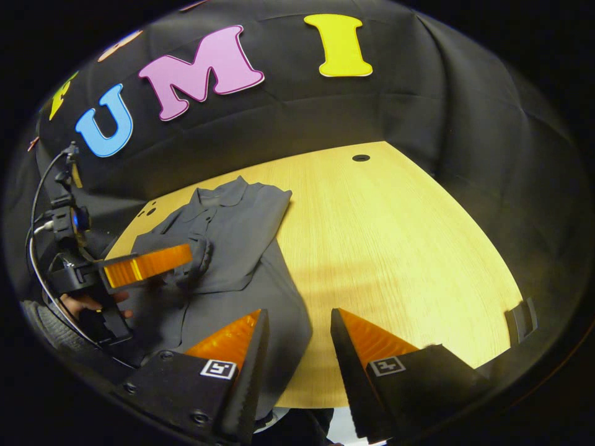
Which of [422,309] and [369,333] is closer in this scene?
[369,333]

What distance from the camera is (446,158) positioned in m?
0.542

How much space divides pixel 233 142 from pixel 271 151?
14.6cm

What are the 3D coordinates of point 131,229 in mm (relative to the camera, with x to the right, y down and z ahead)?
(-726, 26, 651)

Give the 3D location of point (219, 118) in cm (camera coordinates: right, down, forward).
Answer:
(-24.9, -39.0, 52.9)

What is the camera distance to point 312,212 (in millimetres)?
415

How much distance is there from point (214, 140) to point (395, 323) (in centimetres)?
74.7

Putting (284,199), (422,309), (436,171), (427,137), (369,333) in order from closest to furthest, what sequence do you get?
(369,333) → (422,309) → (284,199) → (427,137) → (436,171)

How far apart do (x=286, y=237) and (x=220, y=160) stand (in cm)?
51.6

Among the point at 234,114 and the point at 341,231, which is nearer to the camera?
the point at 341,231

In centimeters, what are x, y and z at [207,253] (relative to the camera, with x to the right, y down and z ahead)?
(-17.4, 6.6, 35.6)

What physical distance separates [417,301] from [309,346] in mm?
149

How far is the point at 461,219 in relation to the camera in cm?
28.2

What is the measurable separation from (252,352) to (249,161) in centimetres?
74.2

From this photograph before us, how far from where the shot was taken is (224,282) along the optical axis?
11.68 inches

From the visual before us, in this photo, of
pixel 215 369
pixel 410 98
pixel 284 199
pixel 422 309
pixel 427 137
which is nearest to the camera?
pixel 215 369

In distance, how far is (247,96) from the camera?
1.574ft

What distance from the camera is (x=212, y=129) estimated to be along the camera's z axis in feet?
1.842

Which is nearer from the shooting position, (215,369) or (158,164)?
(215,369)

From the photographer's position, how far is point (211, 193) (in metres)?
0.625

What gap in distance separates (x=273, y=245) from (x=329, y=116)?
1.734ft

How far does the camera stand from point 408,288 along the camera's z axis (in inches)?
8.81

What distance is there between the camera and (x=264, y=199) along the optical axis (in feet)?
1.473
